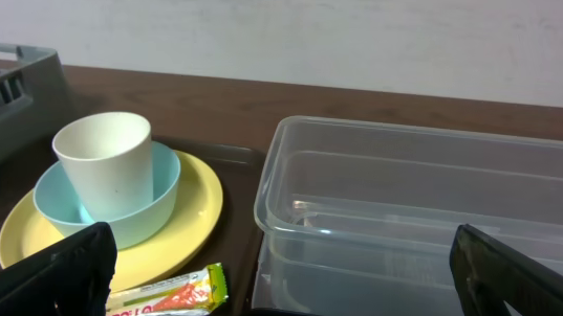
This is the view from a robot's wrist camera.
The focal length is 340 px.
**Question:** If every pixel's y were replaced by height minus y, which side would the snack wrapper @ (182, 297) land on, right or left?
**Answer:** Left

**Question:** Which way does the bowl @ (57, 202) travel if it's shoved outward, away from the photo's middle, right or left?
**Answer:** Left

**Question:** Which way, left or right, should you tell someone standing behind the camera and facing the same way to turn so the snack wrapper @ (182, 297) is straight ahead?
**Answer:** Left

